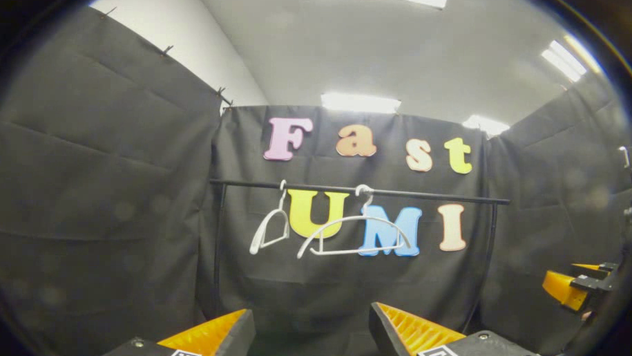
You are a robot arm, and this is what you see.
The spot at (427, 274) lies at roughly 108 cm from the camera.
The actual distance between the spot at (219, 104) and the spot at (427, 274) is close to 199 cm.
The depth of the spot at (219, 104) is 152 cm.
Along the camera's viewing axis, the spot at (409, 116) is 137 cm out.
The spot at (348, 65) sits 248 cm from the camera.
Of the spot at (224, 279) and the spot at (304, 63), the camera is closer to the spot at (224, 279).
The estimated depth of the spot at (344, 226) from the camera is 122 cm.
